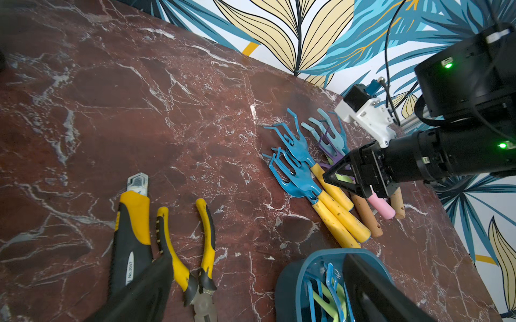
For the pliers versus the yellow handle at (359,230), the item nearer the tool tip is the pliers.
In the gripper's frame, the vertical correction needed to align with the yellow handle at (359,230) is 14.6 cm down.
